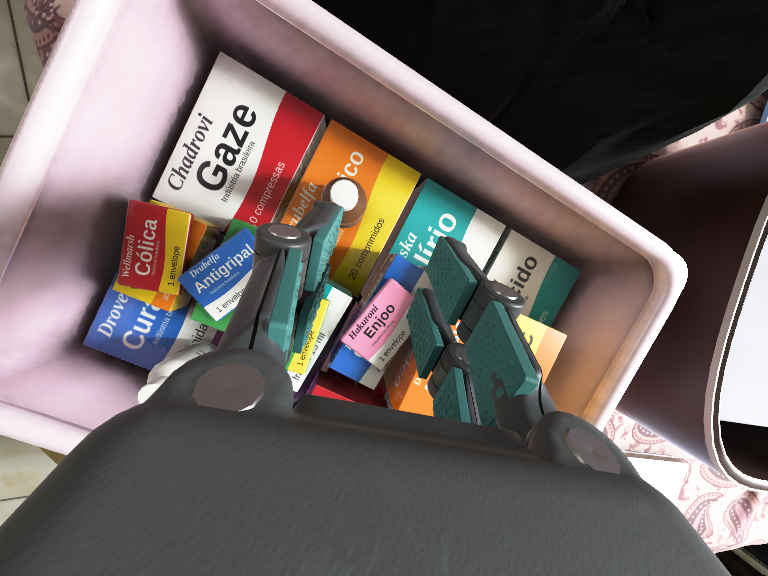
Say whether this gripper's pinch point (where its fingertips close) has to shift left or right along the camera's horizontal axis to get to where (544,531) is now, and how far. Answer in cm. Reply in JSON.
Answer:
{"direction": "right", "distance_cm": 2.0}

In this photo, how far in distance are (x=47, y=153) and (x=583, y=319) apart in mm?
400

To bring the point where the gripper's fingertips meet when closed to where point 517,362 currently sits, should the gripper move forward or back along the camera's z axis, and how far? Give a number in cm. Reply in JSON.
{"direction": "back", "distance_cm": 6.5}

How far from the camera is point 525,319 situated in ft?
0.681

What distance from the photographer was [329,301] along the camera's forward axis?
208 mm

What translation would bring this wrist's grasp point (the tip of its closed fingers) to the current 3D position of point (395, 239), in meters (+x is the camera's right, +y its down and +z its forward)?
(0.013, -0.041, 0.119)

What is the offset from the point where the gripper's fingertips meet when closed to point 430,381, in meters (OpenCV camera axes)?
(0.022, 0.041, -0.013)

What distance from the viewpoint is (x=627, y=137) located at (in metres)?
0.183

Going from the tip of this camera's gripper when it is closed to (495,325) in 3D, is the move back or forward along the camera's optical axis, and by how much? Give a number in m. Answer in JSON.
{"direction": "back", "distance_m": 0.049}

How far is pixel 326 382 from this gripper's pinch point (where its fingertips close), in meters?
0.140

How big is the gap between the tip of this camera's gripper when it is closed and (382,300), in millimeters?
78

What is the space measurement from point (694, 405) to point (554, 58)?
0.281 metres

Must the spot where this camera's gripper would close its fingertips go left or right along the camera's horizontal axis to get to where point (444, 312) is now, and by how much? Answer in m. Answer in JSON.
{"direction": "right", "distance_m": 0.026}

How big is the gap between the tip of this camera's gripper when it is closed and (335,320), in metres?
0.095

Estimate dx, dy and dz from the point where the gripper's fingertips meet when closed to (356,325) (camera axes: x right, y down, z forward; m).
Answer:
(-0.018, 0.030, 0.077)

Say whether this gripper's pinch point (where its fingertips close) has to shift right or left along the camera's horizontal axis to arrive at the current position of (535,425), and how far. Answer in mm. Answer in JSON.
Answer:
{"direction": "right", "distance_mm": 30}

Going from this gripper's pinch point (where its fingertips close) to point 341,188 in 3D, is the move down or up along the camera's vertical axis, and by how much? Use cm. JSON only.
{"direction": "up", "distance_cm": 5.9}

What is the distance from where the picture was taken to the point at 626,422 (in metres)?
0.379

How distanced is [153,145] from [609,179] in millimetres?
458

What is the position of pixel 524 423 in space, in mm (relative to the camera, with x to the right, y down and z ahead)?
(28, 27, 56)
